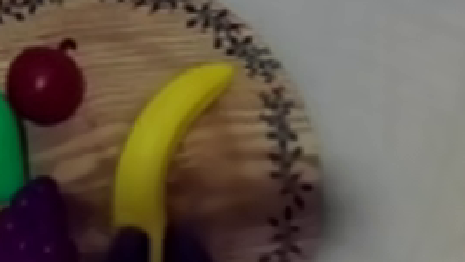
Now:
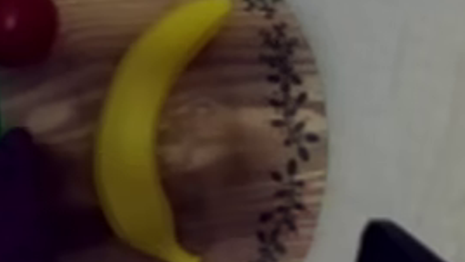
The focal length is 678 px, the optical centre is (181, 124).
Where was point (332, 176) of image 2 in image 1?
[326, 222]
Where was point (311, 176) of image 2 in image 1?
[305, 221]
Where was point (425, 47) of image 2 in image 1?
[414, 107]
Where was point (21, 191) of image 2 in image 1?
[44, 227]
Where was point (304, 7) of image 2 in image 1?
[300, 73]
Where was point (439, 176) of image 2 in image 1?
[430, 223]
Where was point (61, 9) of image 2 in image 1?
[87, 77]
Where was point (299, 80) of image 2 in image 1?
[295, 136]
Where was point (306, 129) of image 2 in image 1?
[301, 179]
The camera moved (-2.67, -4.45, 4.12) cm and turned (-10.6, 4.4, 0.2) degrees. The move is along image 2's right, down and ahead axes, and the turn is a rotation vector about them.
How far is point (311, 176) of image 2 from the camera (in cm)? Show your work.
Match in image 1: (305, 221)
Lens distortion: small
With the camera's turn undone = (305, 221) rotated by (10.6, -4.4, -0.2) degrees = (251, 94)
Disparity in y = 94 - 176 = -82 px
Pixels from centre = 94 - 124 = -30 px
Depth = (focal length · move down - pixels from centre · move ahead) / disparity = (678 · (-4.45) - (-30) · 4.12) / (-82) = (-3017.1 - (-123.6)) / (-82) = -2893.5 / (-82) = 35.3 cm
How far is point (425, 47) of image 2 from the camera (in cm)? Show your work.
Match in image 1: (414, 107)
Lens distortion: too large to triangulate
Depth by eye ≈ 38.2 cm
